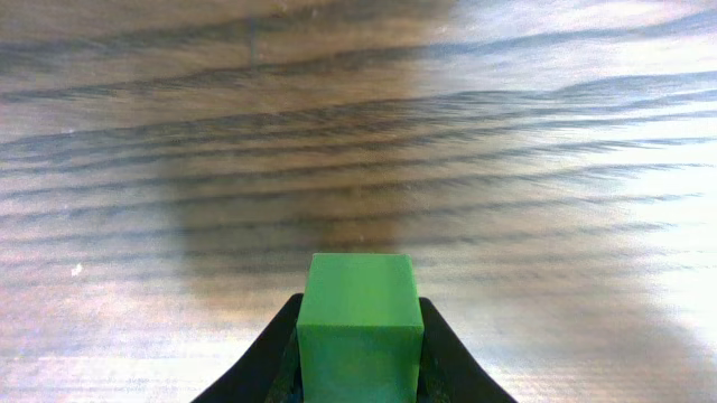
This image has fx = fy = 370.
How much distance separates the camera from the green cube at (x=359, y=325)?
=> 7.2 centimeters.
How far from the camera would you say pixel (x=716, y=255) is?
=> 11.9 centimeters.
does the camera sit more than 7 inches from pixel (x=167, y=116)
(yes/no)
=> No.
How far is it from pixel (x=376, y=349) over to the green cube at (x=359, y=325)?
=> 0.7 centimeters.
